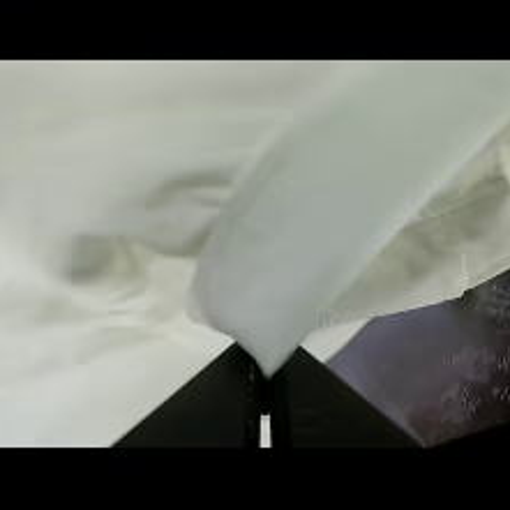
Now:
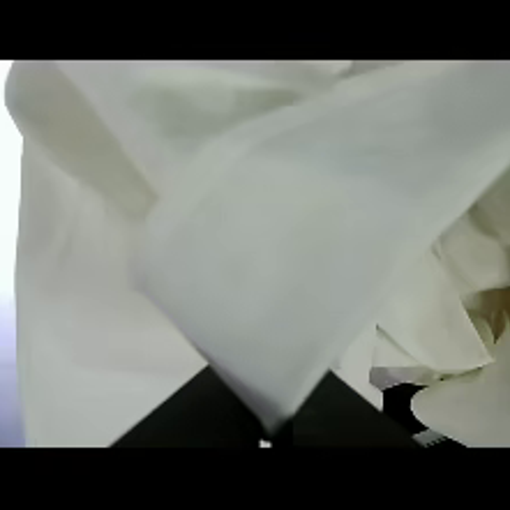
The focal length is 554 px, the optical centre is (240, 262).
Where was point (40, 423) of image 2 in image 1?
out of view
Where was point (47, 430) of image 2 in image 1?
out of view
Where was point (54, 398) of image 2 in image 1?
out of view
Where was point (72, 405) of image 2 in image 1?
out of view
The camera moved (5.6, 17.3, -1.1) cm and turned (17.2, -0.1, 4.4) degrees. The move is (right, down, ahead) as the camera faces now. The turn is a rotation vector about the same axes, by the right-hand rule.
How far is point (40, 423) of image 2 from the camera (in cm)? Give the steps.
Match in image 1: out of view, so can't triangulate
Depth by eye ≈ 27.5 cm
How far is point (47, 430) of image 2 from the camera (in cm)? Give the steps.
Match in image 1: out of view, so can't triangulate
Depth by eye ≈ 27.6 cm
